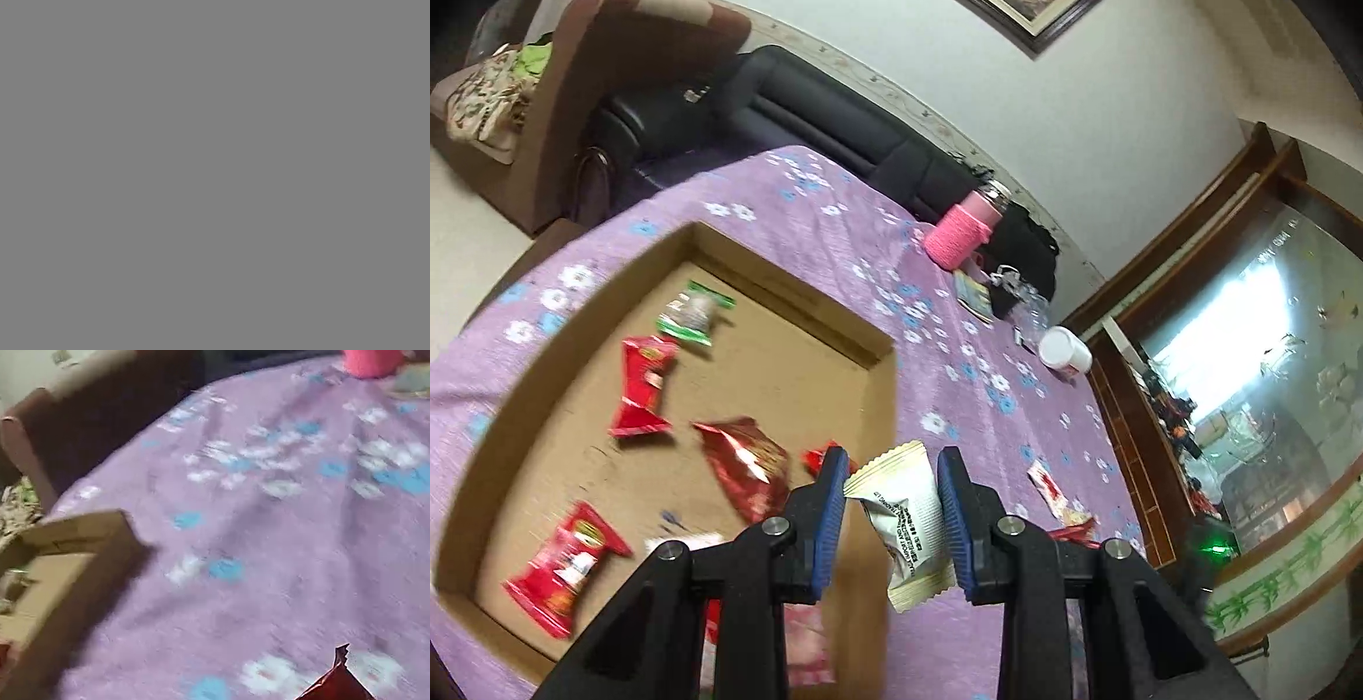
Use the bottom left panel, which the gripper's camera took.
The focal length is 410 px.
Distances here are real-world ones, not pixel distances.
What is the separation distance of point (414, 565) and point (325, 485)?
10.8 cm

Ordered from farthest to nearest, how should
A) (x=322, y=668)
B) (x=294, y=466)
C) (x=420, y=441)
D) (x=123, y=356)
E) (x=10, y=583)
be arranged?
(x=123, y=356), (x=10, y=583), (x=294, y=466), (x=420, y=441), (x=322, y=668)

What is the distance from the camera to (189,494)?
0.381 metres

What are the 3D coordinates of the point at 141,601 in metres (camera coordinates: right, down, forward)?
(-0.051, 0.049, 0.277)

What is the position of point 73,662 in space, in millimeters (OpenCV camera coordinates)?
(-101, 85, 260)

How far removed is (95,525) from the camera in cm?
35.1

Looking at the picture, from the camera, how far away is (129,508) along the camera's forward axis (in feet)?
1.367

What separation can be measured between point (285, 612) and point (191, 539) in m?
0.120

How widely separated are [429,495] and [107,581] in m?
0.235

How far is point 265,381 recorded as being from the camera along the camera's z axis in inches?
25.03

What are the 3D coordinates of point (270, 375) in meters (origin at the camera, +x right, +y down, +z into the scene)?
(0.077, -0.253, 0.662)

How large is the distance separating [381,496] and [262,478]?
0.354ft

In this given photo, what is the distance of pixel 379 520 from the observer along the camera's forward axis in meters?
0.241

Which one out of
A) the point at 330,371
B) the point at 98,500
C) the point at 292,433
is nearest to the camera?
the point at 292,433

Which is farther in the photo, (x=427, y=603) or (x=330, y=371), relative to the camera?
(x=330, y=371)

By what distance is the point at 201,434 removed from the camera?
1.674 feet

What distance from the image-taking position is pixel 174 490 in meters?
0.404

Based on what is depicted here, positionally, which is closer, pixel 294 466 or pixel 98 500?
pixel 294 466

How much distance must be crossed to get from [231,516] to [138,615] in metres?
0.098

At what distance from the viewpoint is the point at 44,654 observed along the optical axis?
0.254m

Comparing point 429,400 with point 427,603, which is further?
point 429,400

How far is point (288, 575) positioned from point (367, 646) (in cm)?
7.1

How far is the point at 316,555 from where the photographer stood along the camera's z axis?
23.8cm
